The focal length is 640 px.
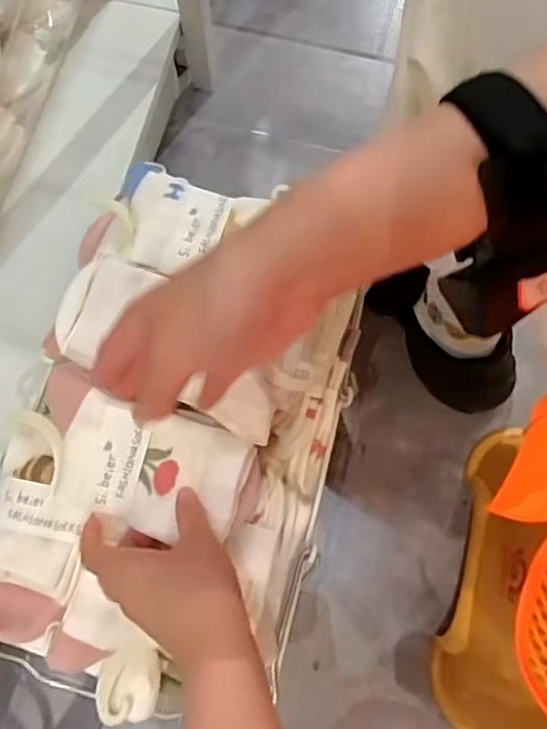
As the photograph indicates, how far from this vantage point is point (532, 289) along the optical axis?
11.00 inches

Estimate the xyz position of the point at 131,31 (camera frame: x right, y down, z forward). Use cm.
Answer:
(-15.3, -35.9, 63.1)

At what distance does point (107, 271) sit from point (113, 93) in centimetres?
27.5

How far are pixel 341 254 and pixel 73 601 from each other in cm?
32.7

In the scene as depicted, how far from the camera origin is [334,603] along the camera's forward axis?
0.655 meters

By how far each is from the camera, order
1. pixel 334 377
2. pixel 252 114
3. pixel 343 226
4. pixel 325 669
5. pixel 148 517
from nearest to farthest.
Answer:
1. pixel 343 226
2. pixel 148 517
3. pixel 334 377
4. pixel 325 669
5. pixel 252 114

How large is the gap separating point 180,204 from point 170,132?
1.039ft

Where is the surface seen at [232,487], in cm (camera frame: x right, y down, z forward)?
(-2.8, 7.5, 43.3)

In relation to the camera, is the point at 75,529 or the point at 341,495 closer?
the point at 75,529

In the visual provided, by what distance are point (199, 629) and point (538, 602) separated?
0.196 metres

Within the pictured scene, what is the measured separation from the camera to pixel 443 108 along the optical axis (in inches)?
9.65

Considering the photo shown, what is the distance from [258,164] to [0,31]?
12.31 inches

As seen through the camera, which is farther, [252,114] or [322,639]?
[252,114]

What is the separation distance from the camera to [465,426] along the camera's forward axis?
2.222 feet

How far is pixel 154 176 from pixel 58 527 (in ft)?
0.864

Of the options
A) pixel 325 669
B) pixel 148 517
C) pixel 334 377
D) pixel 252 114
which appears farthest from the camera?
pixel 252 114

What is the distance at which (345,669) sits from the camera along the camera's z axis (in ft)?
2.129

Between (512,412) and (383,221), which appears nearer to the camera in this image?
(383,221)

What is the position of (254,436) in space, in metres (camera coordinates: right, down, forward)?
(-0.014, 0.042, 0.433)

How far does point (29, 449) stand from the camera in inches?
19.09

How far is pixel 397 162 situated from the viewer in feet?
0.774

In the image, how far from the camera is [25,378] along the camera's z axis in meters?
0.574

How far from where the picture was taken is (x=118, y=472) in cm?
44.2
